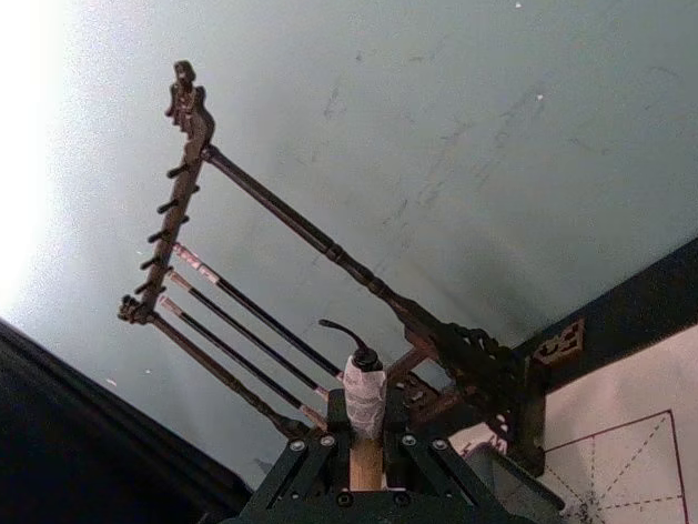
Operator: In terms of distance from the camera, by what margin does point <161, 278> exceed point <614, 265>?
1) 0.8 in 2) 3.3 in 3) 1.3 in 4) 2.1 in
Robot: 2
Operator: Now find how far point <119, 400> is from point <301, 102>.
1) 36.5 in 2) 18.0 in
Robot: 1
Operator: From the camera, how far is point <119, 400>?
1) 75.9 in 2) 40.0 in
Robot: 2
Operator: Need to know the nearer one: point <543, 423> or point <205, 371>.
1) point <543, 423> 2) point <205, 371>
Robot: 1
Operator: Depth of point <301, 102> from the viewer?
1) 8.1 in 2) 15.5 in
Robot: 2
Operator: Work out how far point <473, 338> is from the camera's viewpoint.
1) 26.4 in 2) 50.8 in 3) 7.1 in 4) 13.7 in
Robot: 4
